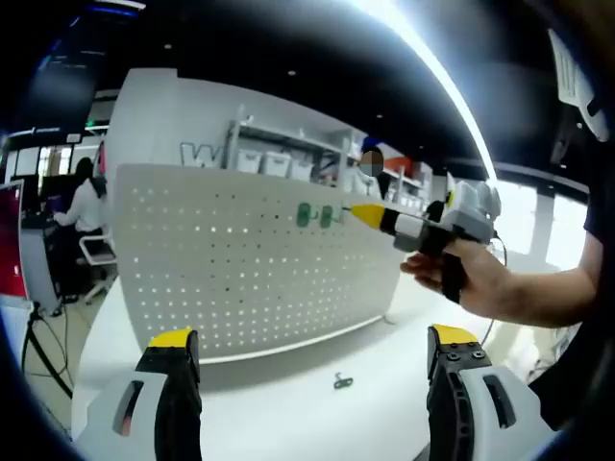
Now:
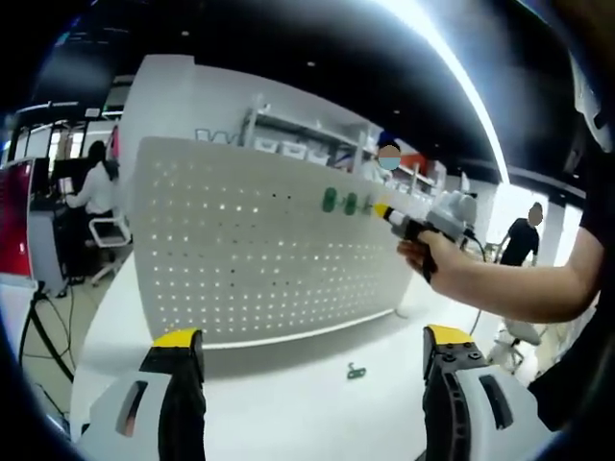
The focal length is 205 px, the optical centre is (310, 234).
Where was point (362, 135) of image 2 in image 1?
[346, 142]
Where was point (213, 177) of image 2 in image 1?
[188, 200]
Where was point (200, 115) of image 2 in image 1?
[184, 129]
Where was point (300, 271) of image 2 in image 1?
[280, 286]
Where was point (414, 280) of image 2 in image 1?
[402, 285]
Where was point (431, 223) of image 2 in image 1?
moved
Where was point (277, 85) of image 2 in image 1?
[260, 96]
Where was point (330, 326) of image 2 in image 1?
[316, 336]
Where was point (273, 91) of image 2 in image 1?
[256, 102]
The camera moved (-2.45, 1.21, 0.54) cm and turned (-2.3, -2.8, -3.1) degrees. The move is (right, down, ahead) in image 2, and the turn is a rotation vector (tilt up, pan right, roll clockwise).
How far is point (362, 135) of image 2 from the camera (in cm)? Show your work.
Same point in image 1: (346, 142)
Lens distortion: too large to triangulate
Depth: about 265.5 cm
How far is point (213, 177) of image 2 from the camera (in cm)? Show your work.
Same point in image 1: (188, 200)
Lens distortion: too large to triangulate
Depth: about 25.5 cm
